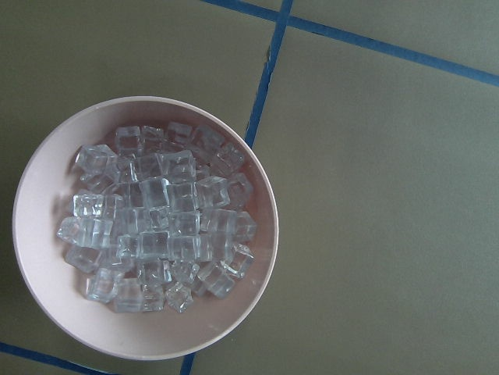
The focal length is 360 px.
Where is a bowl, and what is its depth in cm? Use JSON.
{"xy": [167, 333], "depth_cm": 31.0}
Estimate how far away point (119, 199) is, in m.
0.314
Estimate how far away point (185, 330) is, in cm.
31.0
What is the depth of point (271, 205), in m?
0.278
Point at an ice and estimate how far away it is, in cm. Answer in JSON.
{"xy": [179, 298], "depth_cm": 33.2}
